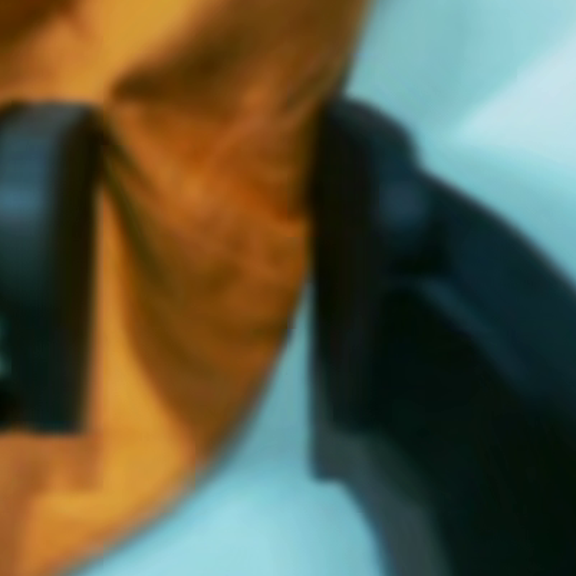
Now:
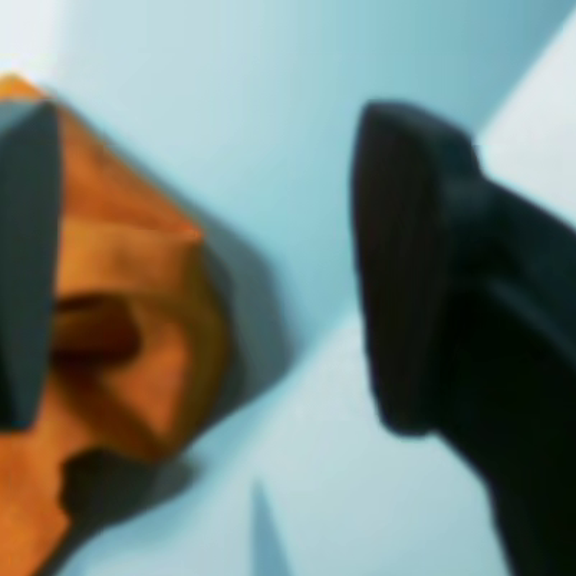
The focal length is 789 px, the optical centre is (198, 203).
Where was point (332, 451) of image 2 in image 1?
out of view
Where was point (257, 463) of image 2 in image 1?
[433, 5]
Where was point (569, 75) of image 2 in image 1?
out of view
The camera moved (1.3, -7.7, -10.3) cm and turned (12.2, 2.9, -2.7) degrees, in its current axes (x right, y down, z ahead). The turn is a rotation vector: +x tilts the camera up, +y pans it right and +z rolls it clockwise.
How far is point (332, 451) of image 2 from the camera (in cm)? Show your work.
In image 1: out of view, so can't triangulate
Estimated depth: about 22.2 cm
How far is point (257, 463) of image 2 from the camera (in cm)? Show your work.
In image 1: (433, 5)
Lens distortion: small
Corrected for the turn = (433, 5) rotated by (-12.2, -2.9, 2.7) degrees = (389, 188)
Parallax in y = 188 - 463 = -275 px
Pixels from centre = 188 - 203 = -15 px
Depth = (focal length * move down - pixels from centre * move ahead) / parallax = (789 * (-7.7) - (-15) * (-10.3)) / (-275) = (-6075.3 - 154.5) / (-275) = -6229.8 / (-275) = 22.7 cm
